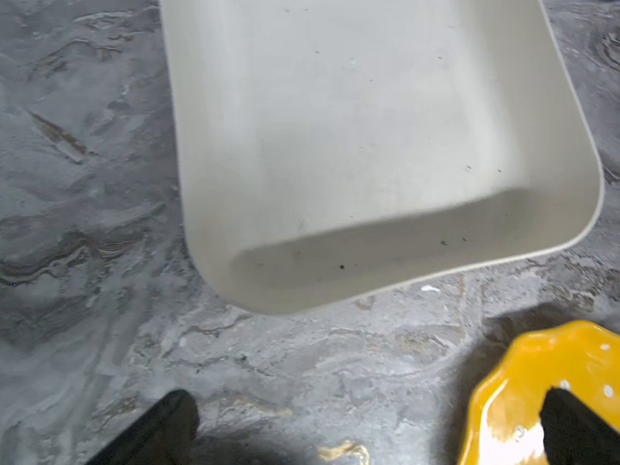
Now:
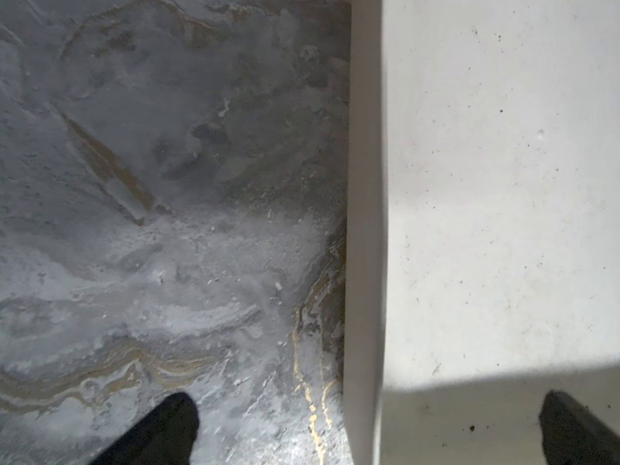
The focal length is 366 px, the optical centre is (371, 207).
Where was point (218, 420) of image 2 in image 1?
[144, 279]
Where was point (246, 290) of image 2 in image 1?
[153, 193]
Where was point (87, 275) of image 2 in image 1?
[49, 198]
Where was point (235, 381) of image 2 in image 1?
[152, 252]
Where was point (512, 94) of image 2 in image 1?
[324, 40]
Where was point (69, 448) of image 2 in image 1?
[45, 306]
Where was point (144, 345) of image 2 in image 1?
[88, 236]
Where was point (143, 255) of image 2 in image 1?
[83, 181]
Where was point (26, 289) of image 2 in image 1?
[14, 212]
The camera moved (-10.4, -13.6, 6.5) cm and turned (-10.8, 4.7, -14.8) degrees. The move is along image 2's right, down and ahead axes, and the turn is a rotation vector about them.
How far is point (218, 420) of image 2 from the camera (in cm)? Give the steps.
In image 1: (144, 279)
Lens distortion: small, but non-square pixels can throw off triangulation
Depth ≈ 16.9 cm
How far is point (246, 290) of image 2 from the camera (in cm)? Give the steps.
In image 1: (153, 193)
Lens distortion: small
Corrected for the turn = (153, 193) rotated by (10.8, -4.7, 14.8) degrees = (121, 55)
Disparity in y = 55 − 290 = -235 px
Pixels from centre = 55 − 207 = -152 px
Depth = (focal length × move down − pixels from centre × move ahead) ÷ disparity = (366 × (-13.6) − (-152) × 6.5) ÷ (-235) = (-4977.6 − (-988)) ÷ (-235) = -3989.6 ÷ (-235) = 17.0 cm
